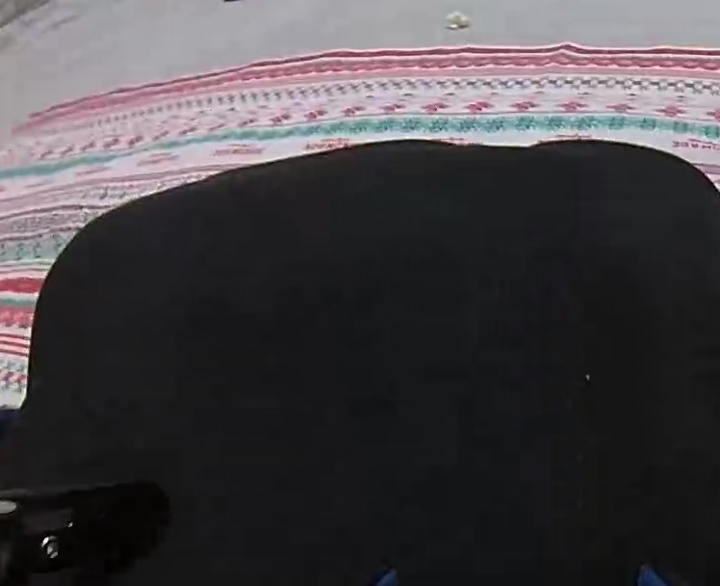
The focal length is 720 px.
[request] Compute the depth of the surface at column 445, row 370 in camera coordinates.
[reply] Approx. 0.163m.
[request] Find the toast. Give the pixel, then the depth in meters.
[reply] This photo doesn't show any toast.
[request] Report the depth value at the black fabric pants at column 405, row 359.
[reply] Approx. 0.168m.
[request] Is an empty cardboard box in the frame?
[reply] No.
